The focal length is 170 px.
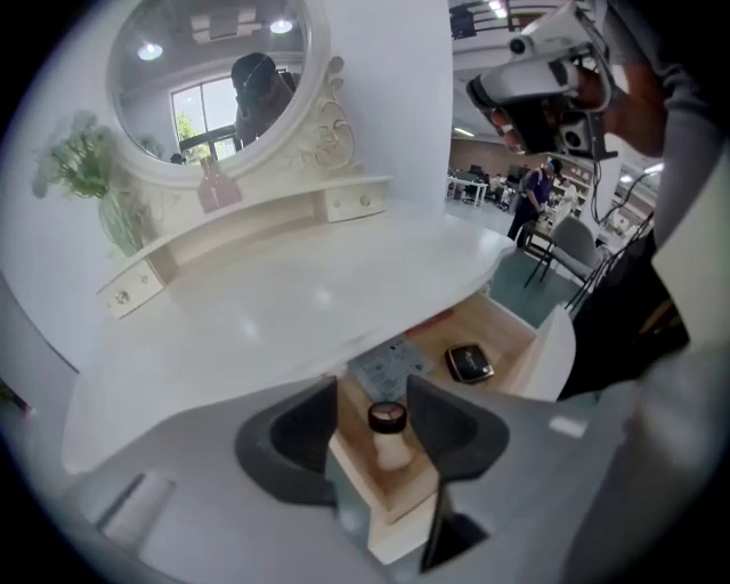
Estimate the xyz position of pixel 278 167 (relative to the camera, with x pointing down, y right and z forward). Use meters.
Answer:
(-0.300, -0.209, 0.331)

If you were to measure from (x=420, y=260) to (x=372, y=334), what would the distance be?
0.17 metres

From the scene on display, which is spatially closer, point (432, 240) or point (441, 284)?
point (441, 284)

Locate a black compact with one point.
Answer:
[470, 363]

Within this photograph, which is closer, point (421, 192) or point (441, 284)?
point (441, 284)

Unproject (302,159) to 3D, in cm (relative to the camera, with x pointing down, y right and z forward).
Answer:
(-33.0, -15.7, 34.7)

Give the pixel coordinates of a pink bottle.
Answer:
(218, 188)

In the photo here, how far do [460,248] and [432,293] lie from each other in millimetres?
163

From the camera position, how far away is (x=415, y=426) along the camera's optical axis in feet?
0.26

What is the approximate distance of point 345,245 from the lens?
12.79 inches

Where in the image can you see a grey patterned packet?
[389, 367]

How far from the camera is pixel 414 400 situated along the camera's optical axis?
3.19 inches

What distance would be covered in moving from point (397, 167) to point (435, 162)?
9.74 inches

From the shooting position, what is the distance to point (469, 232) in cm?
37.5

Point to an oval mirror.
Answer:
(211, 80)

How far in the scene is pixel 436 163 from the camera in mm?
641

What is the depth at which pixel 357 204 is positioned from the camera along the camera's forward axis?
16.99 inches

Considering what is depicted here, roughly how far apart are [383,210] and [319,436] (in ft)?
1.74

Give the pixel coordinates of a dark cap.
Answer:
(387, 419)

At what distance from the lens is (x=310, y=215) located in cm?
48.9

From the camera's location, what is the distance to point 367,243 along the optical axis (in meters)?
0.33

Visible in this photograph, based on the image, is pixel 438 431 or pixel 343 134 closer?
pixel 438 431
